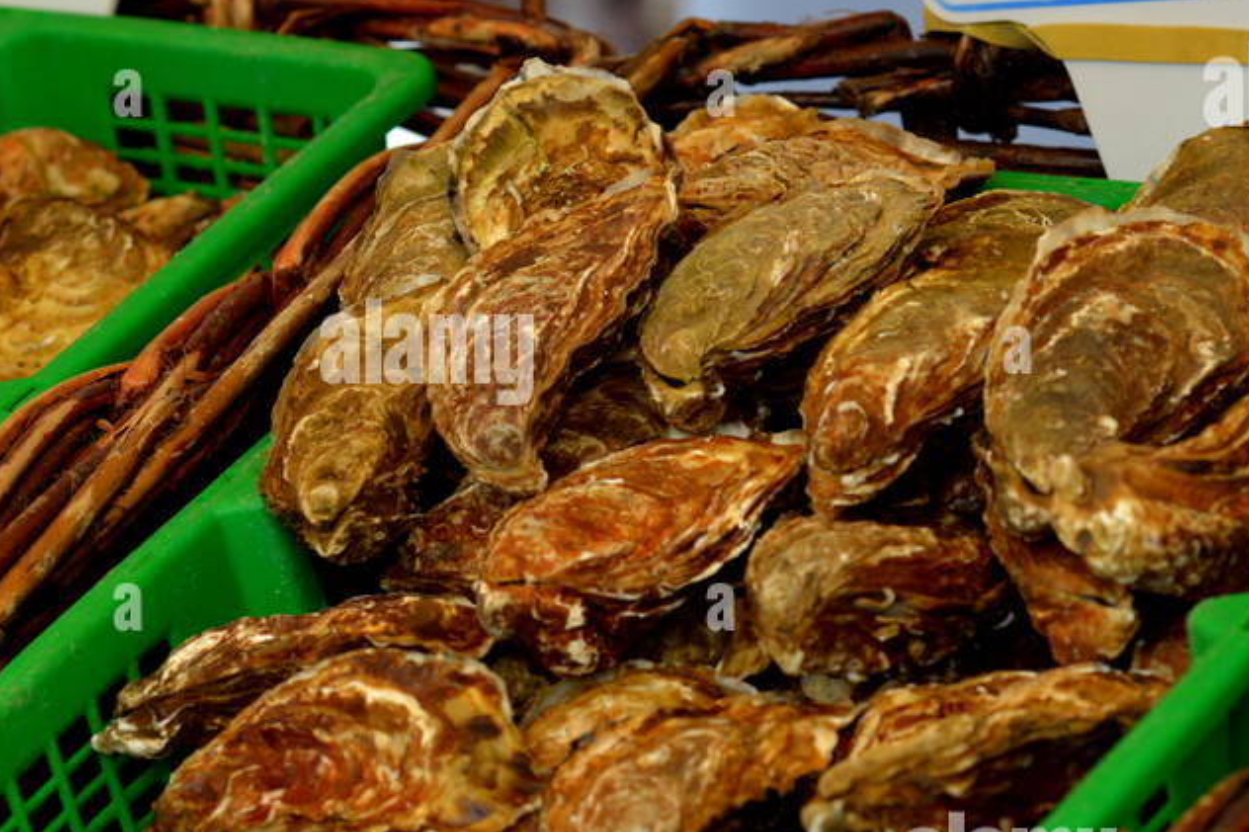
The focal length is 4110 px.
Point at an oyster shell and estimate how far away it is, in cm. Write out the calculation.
Location: (356, 761)
Opposite edges: (161, 801), (514, 730)
Size in the image = sqrt((514 - 161)^2 + (801 - 730)^2) = 360 px
Physical size ≈ 8.9 cm
Depth = focal length * physical size / size in the image = 4110 * 8.9 / 360 = 101.6 cm
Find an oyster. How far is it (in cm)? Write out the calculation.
Location: (271, 663)
Opposite edges: (95, 740), (467, 607)
Size in the image = sqrt((467 - 95)^2 + (740 - 607)^2) = 395 px
Physical size ≈ 10.0 cm
Depth = focal length * physical size / size in the image = 4110 * 10.0 / 395 = 104.1 cm
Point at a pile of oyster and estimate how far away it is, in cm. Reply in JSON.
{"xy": [767, 536], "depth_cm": 102.8}
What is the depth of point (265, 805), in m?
1.010
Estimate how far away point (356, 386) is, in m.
1.085
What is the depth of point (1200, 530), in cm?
97.0
